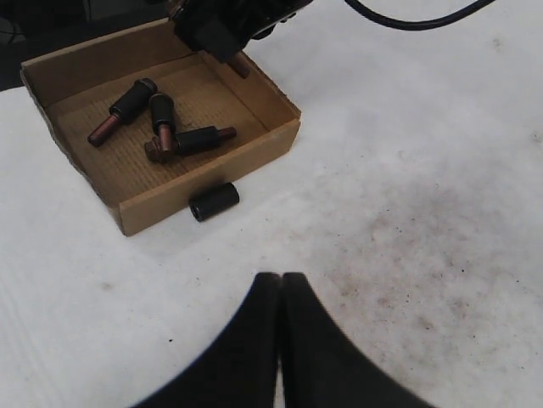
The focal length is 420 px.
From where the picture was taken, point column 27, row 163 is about 316 mm away.
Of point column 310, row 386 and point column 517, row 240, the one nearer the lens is point column 310, row 386.
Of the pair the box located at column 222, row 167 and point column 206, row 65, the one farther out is point column 206, row 65.
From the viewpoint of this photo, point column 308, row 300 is 97 mm away.
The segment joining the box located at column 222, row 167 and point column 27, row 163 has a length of 147 mm.
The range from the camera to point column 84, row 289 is 272 mm.
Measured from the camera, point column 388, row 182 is 361 mm away.
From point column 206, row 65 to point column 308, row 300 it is 346 mm.
